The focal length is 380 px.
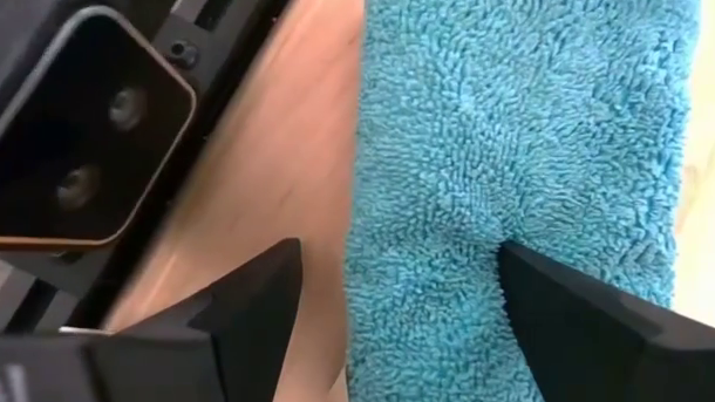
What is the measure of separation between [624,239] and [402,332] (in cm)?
6.1

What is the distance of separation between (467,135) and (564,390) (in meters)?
0.060

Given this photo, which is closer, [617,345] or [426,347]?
[617,345]

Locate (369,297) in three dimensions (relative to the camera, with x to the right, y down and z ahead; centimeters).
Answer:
(0.3, 2.4, 9.7)

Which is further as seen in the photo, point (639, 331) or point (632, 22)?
point (632, 22)

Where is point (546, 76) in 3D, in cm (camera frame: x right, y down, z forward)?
(5.0, -3.3, 10.0)

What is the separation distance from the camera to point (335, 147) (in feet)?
0.351

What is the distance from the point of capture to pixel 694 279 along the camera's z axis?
104 mm

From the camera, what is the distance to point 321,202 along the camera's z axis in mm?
106

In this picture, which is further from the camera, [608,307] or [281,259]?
[281,259]

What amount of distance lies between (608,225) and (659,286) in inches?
0.77

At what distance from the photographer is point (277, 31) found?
0.106 meters

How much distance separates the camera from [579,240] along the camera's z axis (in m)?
0.097

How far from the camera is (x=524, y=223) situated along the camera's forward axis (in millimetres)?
98

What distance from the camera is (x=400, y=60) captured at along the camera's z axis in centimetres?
9.7

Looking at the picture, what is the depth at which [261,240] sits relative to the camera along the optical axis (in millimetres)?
104

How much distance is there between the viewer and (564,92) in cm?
9.9

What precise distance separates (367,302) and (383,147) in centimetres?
4.0

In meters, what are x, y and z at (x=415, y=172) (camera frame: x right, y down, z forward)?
(0.014, -0.007, 0.095)

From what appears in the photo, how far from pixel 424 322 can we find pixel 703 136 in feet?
0.316

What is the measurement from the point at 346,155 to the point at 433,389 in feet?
0.215
